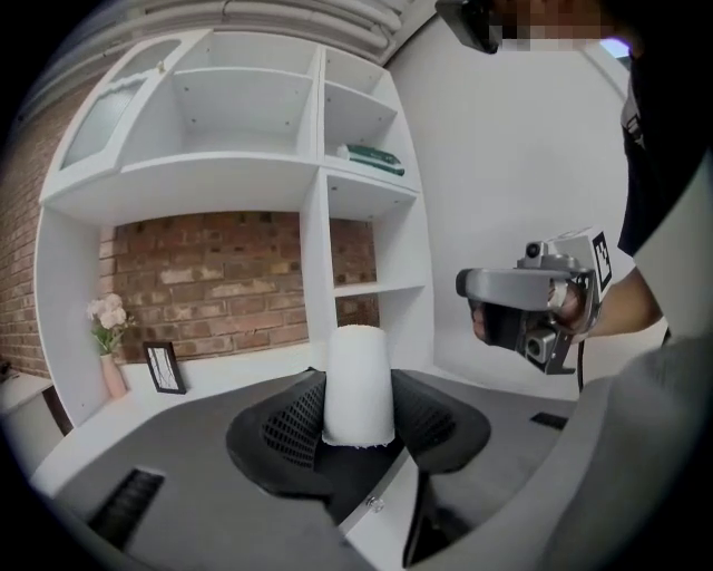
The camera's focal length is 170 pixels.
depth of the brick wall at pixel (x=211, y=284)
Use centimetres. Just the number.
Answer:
43.8
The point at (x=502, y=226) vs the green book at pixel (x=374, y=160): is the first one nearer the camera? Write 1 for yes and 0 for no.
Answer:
0
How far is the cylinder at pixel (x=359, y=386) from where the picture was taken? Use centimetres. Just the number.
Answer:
7.9
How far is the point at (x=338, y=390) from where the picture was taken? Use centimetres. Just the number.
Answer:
8.1
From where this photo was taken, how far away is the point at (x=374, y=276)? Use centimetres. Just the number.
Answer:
74.1
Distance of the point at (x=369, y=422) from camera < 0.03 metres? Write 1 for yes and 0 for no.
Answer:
0
